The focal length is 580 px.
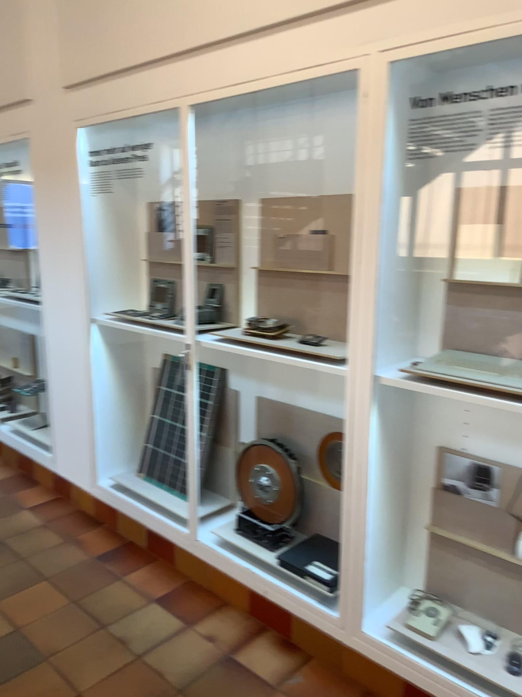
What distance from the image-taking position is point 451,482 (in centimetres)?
217

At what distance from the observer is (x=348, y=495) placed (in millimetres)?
2047

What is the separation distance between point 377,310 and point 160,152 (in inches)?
71.2

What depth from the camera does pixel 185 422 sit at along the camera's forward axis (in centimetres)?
264

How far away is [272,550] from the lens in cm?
258

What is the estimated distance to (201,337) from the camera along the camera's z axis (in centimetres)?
256

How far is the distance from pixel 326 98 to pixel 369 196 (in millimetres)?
732

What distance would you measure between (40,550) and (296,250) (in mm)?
1988

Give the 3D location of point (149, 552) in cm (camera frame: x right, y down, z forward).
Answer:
(-56, 107, 292)

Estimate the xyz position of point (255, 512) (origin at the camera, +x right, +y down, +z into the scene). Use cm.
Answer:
(-2, 80, 269)

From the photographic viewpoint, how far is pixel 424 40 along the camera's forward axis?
164 centimetres

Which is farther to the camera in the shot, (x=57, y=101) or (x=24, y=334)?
(x=24, y=334)

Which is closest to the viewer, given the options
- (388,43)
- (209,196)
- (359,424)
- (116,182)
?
(388,43)

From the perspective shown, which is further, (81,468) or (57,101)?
(81,468)

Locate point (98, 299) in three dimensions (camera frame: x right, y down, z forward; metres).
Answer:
(-0.90, -0.23, 3.20)

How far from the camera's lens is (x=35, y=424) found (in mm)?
4312

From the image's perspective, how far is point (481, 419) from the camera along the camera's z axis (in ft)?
6.82

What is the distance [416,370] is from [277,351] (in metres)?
0.61

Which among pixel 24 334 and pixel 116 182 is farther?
pixel 24 334

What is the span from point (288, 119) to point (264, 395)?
125cm

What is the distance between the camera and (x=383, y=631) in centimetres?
215

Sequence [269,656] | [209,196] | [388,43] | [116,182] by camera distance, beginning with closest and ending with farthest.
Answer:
[388,43] < [269,656] < [209,196] < [116,182]

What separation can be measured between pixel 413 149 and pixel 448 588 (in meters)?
1.66
